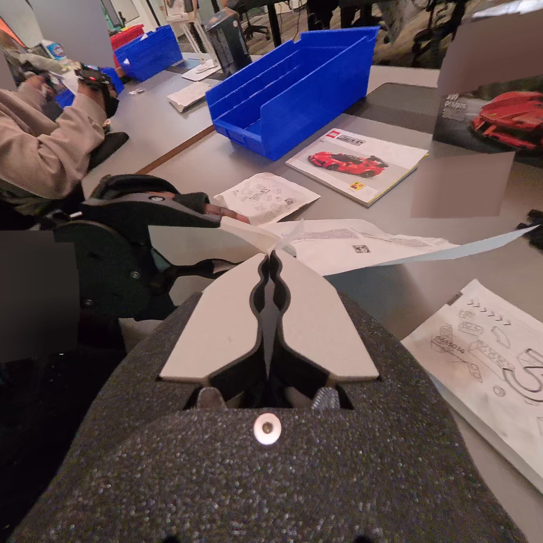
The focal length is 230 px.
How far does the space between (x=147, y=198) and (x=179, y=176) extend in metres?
0.463

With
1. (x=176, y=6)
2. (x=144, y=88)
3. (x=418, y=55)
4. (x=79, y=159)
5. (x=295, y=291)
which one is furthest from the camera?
(x=418, y=55)

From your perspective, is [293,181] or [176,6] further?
[176,6]

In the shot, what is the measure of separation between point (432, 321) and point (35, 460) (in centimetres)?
34.2

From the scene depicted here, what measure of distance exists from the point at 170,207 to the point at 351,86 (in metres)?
0.512

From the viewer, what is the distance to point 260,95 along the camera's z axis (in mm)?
543

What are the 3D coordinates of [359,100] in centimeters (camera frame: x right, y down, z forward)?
(19.0, -37.0, 49.2)

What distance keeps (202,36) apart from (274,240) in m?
1.129

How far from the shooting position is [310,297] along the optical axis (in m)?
0.092

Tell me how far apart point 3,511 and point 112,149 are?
82.7cm

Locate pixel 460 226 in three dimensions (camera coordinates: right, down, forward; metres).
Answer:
(0.223, -0.054, 0.269)

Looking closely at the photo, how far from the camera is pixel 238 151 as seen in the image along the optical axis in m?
0.515

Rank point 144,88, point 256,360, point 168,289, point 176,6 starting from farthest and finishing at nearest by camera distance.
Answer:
point 144,88 → point 176,6 → point 168,289 → point 256,360

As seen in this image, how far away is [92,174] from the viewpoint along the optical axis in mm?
649

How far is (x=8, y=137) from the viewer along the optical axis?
0.565 metres

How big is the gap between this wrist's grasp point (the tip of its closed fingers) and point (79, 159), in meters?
0.805

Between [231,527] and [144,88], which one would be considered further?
[144,88]

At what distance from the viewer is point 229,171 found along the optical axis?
48.0 centimetres

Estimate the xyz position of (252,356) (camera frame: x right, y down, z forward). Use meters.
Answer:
(-0.006, 0.026, 0.070)

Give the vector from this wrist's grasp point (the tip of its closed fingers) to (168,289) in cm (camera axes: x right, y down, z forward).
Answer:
(-7.0, 2.2, 1.3)

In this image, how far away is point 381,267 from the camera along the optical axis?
0.269 meters

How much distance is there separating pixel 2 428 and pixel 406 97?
70.6 centimetres

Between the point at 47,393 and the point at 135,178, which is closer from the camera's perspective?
the point at 135,178

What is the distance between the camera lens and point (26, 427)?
6.85 inches

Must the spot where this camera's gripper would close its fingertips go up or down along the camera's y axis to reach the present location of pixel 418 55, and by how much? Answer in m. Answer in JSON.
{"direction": "up", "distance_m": 1.756}

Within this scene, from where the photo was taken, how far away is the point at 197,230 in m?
0.133

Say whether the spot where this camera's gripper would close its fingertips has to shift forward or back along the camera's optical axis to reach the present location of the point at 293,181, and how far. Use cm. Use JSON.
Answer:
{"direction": "forward", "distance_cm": 25.9}
